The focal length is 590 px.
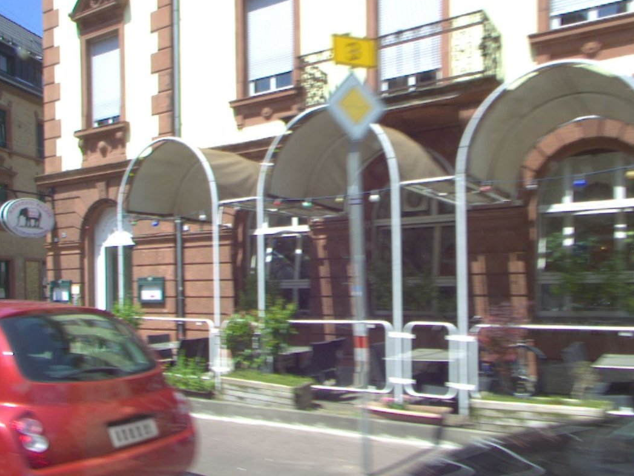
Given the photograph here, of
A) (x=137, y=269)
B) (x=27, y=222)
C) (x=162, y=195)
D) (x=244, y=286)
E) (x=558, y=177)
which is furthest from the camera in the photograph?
(x=27, y=222)

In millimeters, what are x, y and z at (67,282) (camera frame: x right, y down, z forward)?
(-5627, 971, 13409)

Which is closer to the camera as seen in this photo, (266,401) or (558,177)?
(266,401)

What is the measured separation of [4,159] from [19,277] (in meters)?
5.33

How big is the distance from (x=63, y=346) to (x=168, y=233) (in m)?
7.04

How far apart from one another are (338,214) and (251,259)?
264cm

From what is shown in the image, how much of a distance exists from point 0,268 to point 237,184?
2364cm

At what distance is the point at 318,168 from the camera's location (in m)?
8.67

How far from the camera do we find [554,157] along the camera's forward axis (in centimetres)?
843

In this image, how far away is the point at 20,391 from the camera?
3.36m

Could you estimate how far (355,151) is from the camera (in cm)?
484

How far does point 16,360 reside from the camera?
3.44 meters

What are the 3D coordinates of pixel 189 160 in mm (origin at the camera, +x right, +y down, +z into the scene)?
(-2045, -1171, 9728)

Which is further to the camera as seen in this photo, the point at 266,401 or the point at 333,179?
the point at 333,179

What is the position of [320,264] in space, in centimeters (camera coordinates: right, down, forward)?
(5, 43, 1022)

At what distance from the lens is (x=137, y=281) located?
1231cm

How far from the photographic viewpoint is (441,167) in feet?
29.7

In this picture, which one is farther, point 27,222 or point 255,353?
point 27,222

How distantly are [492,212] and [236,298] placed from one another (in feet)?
16.4

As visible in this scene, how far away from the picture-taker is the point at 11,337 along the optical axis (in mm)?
3532

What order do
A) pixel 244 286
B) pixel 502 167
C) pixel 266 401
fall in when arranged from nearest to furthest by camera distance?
pixel 266 401, pixel 502 167, pixel 244 286

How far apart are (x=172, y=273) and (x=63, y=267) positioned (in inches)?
136

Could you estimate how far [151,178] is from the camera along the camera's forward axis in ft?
30.8
